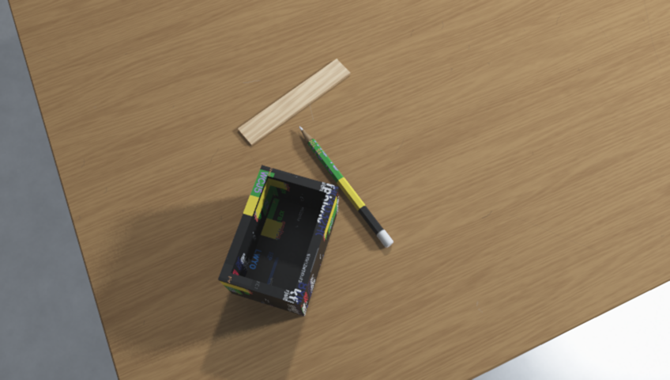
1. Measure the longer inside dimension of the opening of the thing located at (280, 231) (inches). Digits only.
3.4
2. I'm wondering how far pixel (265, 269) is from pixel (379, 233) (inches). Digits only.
4.2
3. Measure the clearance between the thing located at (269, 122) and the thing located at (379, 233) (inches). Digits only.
0.6
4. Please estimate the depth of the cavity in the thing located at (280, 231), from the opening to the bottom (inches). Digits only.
2.2
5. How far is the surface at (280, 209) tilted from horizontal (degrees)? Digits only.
0
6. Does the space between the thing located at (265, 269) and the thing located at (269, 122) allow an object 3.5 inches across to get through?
no
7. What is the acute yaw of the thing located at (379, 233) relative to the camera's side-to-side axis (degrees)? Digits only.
55
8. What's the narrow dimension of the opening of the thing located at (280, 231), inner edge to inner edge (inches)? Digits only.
2.0
